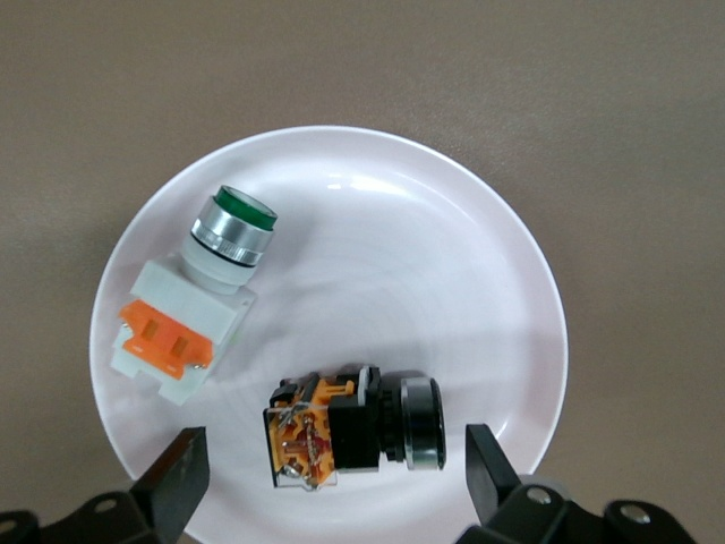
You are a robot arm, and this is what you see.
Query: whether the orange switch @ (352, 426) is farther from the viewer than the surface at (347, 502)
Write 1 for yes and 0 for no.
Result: 0
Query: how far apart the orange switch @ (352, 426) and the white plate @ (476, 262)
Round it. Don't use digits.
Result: three inches
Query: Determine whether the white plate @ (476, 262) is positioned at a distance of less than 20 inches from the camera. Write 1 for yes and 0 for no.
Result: 1
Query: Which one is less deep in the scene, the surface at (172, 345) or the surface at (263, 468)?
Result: the surface at (172, 345)
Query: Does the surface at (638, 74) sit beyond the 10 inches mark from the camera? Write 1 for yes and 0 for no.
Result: 0
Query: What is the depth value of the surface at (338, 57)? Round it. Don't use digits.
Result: seven inches
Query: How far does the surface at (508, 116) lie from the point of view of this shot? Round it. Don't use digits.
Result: seven inches
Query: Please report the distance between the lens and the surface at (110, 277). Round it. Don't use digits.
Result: six inches
